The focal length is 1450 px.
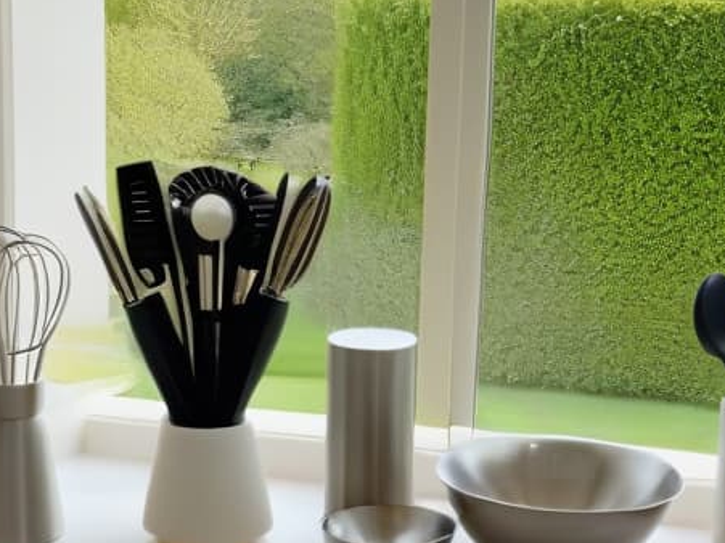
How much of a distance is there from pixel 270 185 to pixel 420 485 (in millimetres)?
406

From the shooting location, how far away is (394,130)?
1.70 metres

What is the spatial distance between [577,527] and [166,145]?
2.60ft

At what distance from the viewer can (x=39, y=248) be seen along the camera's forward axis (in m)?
1.72

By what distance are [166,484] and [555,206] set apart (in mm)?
589

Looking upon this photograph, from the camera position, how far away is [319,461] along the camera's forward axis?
169 centimetres

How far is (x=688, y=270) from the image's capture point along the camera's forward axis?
5.49 ft

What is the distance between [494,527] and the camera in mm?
1310

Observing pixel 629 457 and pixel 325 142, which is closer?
pixel 629 457

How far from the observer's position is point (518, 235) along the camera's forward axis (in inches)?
67.2

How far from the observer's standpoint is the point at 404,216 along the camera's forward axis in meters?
1.71

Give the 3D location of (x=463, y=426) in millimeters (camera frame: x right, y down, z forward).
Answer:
(119, 183, 1693)

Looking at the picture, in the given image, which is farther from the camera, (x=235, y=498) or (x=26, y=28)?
(x=26, y=28)

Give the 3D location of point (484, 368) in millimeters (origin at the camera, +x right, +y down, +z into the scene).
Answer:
(147, 117, 1741)

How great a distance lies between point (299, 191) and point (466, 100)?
34 centimetres

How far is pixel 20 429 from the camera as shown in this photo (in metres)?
1.37

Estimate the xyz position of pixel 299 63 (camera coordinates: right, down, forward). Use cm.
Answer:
(-7, -25, 174)

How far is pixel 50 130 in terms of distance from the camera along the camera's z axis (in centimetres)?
179

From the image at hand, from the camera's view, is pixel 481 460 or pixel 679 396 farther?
pixel 679 396

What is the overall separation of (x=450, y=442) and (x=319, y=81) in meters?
0.45

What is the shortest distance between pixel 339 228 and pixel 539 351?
279 mm
